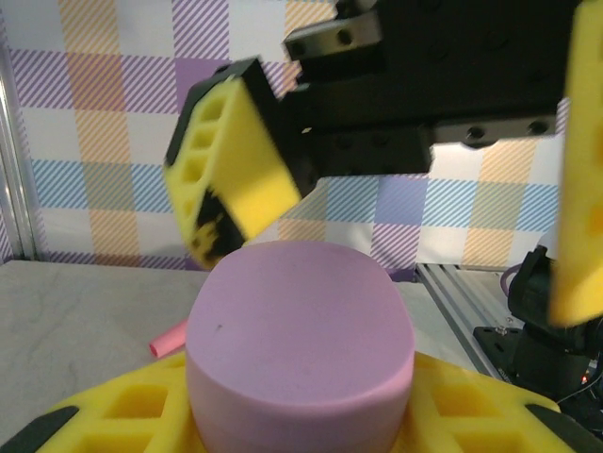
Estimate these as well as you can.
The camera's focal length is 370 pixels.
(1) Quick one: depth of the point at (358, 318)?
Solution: ~2.6 inches
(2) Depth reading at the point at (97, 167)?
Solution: ~25.8 inches
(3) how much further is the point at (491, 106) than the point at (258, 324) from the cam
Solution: ~2.4 inches
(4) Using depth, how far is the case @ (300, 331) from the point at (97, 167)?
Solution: ~27.7 inches
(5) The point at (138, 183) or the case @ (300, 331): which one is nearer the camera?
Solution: the case @ (300, 331)
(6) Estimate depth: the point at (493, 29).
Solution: ~4.1 inches
